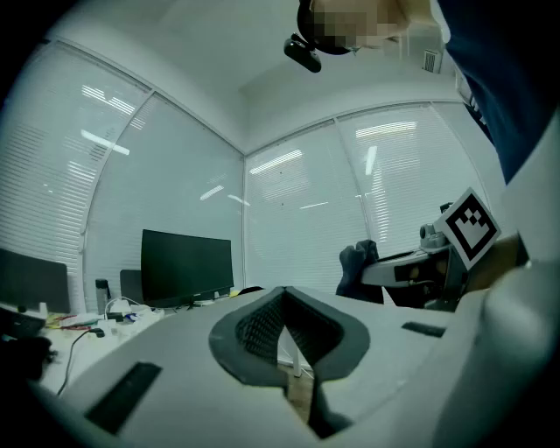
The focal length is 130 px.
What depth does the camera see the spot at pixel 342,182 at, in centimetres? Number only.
104

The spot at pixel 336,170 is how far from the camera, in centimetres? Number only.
108

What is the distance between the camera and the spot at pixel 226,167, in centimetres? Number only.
134

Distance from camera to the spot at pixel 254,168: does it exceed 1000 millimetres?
yes

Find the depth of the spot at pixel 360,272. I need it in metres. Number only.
0.16

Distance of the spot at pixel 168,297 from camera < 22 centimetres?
no

